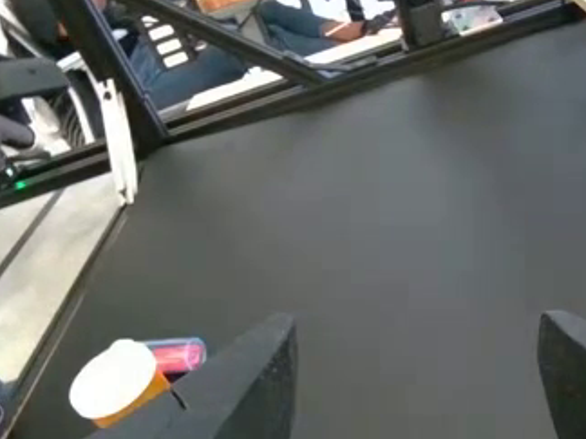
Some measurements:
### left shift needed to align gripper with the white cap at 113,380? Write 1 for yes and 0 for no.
1

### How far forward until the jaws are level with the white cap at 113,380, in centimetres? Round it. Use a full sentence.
The white cap at 113,380 lies ahead of the gripper tips, along the gripper axis, by 17cm.

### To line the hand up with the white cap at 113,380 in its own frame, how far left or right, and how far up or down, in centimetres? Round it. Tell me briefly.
Shift 15cm to the left and 12cm down.

